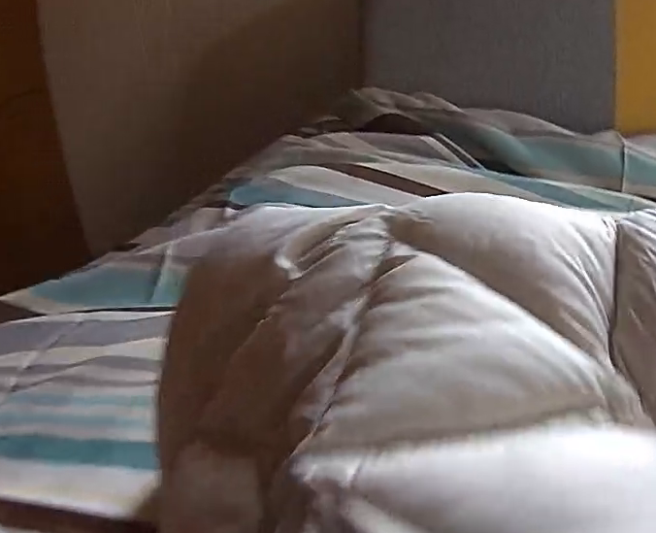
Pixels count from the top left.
Question: Along the viewing direction, how far away is the point at (406, 369) in centimeters? Tell me briefly.
Answer: Close to 11.9 cm.

Question: Tell me: the puffy beige quilted jacket at (488, 389) or the point at (347, 64), which is nearer the camera? Tell me briefly.
Answer: The puffy beige quilted jacket at (488, 389), it seems.

Question: If I drew a straight line from the point at (406, 369) to the puffy beige quilted jacket at (488, 389), how long would it be in centimeters? Tell me briefly.
Answer: Around 1.7 cm.

Question: Relative to the camera, is the point at (468, 81) nearer than the point at (221, 133)?
Answer: Yes

